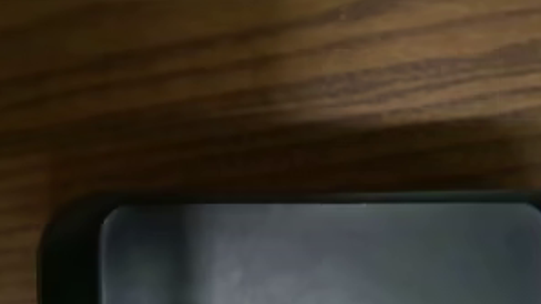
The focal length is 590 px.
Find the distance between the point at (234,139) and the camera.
21.7cm.

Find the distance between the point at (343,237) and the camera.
22.1cm.

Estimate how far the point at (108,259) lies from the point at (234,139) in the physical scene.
6.4cm.

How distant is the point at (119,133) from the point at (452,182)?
12.4cm.

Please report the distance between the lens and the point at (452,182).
22.6cm.

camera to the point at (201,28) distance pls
21.6cm.

